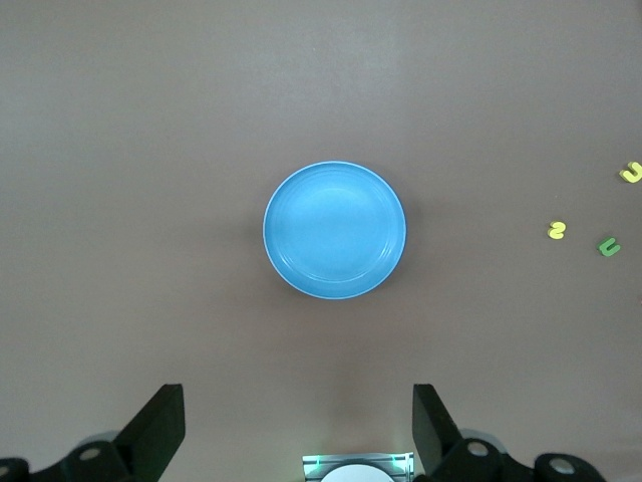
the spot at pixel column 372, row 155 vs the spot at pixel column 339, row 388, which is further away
The spot at pixel column 339, row 388
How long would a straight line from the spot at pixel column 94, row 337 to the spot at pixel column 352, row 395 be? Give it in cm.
42.8 centimeters
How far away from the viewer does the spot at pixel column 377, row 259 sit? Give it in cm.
55.9 centimeters
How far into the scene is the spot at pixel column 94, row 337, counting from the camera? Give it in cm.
62.2 centimeters
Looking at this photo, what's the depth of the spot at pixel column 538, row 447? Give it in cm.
65.6 centimeters
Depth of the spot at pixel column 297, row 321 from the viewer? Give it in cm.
60.5 centimeters
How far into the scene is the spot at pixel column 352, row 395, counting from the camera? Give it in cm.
63.8 centimeters
